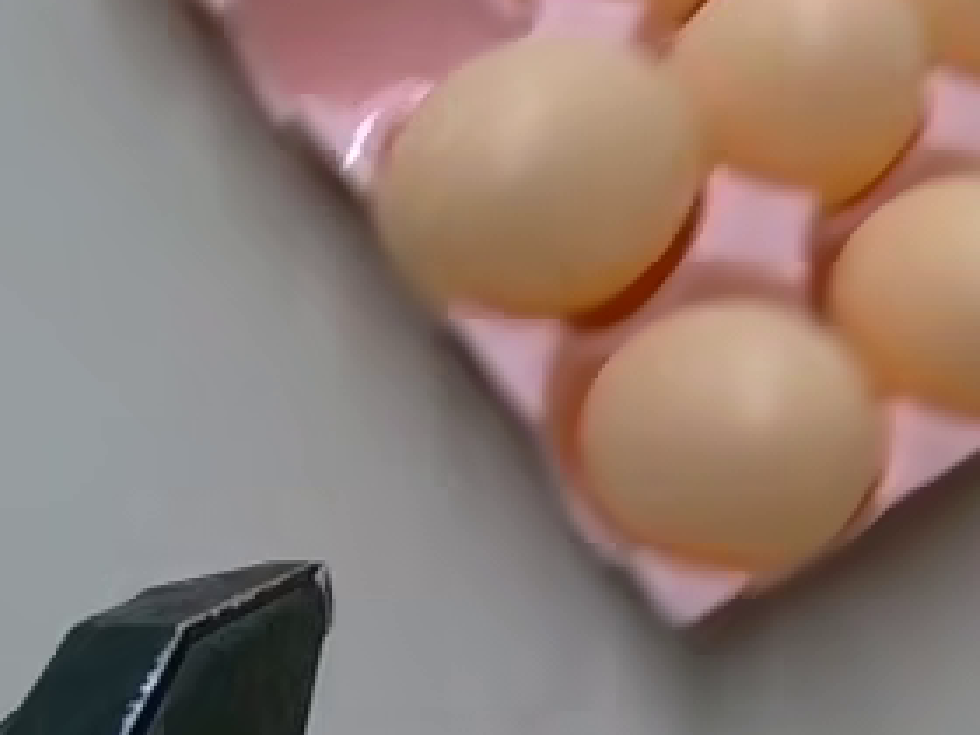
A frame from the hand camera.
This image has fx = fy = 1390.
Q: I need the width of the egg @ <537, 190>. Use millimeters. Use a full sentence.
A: The egg @ <537, 190> has a width of 46 millimeters.
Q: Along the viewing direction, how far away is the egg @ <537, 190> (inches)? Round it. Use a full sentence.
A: The egg @ <537, 190> is at a depth of 7 inches.
